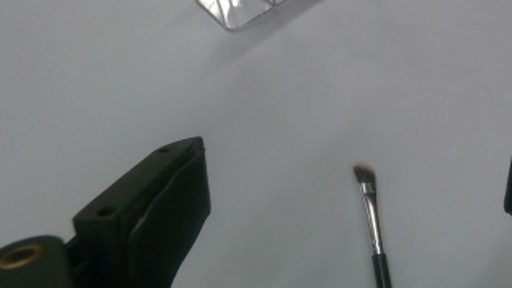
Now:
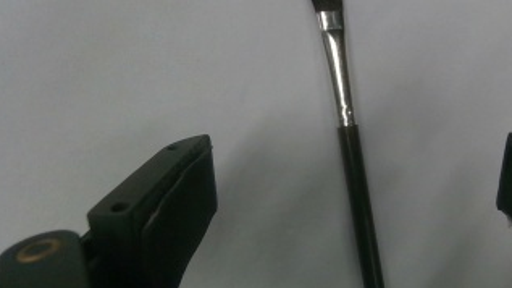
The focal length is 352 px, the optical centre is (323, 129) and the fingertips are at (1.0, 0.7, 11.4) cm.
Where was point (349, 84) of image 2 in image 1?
[380, 229]
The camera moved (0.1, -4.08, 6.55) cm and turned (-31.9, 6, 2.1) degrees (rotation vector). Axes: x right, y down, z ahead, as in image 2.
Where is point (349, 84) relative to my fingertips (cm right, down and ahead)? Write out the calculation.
Same point in image 1: (380, 229)
Lens distortion: small
Corrected for the turn = (380, 229) rotated by (31.9, -6, -2.1) degrees = (342, 26)
Disparity in y = 26 - 84 = -58 px
Pixels from centre = 26 - 129 = -103 px
Depth = (focal length * move down - pixels from centre * move ahead) / disparity = (352 * (-4.08) - (-103) * 6.55) / (-58) = (-1436.16 - (-674.65)) / (-58) = -761.51 / (-58) = 13.1 cm
Right of the camera = (x - centre x) * depth / focal length = (349 - 323) * 13.1 / 352 = 1.0 cm
Down from the camera = (y - centre y) * depth / focal length = (84 - 129) * 13.1 / 352 = -1.7 cm
From the fingertips = (right, down, depth) - fingertips = (1.0, -1.7, 13.1) - (1.0, 0.7, 11.4) = (0.0, -2.4, 1.7) cm
Between the fingers? no
